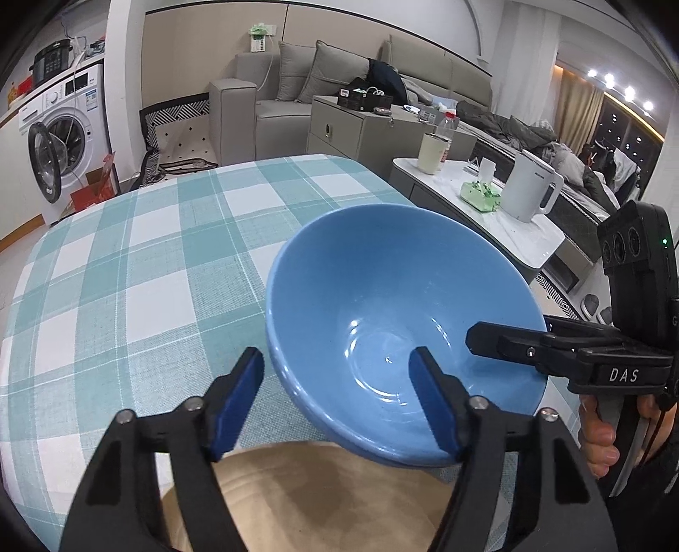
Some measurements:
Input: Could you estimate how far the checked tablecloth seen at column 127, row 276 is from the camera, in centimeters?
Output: 22.5 cm.
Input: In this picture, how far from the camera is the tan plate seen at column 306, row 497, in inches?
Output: 4.8 in.
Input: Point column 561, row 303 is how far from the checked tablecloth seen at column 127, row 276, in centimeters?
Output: 169.7 cm.
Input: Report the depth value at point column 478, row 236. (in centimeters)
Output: 17.3 cm.
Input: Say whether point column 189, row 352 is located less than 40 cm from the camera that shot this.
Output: Yes.
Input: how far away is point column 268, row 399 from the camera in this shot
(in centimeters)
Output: 17.7 cm.
